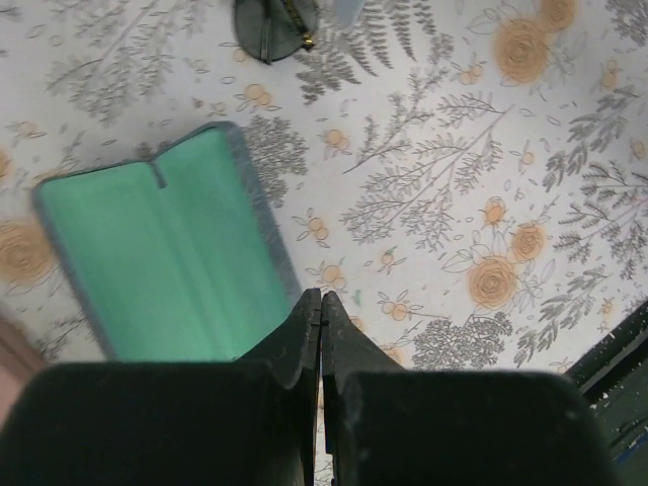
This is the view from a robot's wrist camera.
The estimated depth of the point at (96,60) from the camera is 23.8 centimetres.
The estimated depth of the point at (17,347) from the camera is 24.1 centimetres.
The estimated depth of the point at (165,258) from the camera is 24.6 centimetres.
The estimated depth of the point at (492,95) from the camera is 28.6 centimetres.
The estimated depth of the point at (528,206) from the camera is 30.3 centimetres.
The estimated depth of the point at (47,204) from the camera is 19.4 centimetres.
